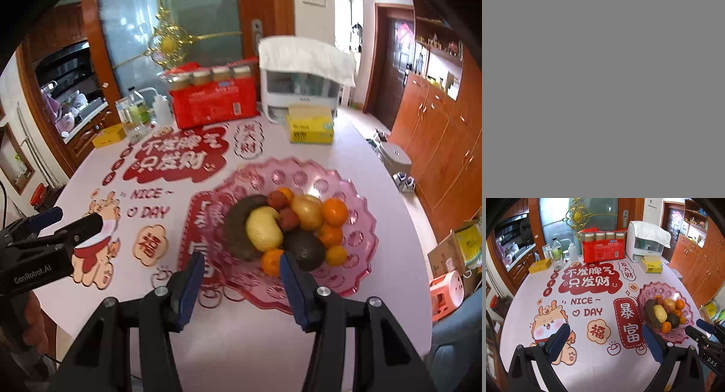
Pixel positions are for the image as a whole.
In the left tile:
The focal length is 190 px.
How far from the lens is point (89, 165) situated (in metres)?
0.551

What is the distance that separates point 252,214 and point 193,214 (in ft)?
0.462

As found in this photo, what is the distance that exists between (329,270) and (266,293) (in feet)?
0.356

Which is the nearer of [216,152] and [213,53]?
[216,152]

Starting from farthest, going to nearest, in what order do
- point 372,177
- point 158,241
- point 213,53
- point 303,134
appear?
point 213,53
point 303,134
point 372,177
point 158,241

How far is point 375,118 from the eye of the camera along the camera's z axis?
2.185m

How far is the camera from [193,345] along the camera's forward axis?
21.5 centimetres

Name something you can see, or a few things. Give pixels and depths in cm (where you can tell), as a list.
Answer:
- yellow melon-like fruit (264, 229): 25.7 cm
- avocado (305, 248): 24.4 cm
- onion-coloured round fruit (307, 211): 27.3 cm
- dark long fruit (238, 226): 26.6 cm
- pink scalloped plastic fruit bowl (353, 193): 28.5 cm
- pink stool (445, 292)

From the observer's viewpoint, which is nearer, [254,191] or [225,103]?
[254,191]

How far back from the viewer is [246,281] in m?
0.226

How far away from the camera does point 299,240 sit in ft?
0.836

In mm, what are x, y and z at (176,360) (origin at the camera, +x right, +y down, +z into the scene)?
(-101, 236, 199)

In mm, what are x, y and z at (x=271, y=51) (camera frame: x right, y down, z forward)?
(81, -424, 362)

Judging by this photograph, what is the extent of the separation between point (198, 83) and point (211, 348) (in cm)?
67.3

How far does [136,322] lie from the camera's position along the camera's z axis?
6.1cm

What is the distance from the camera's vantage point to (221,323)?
23.8 cm

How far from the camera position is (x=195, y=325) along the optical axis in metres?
0.236

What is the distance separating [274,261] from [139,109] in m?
0.753
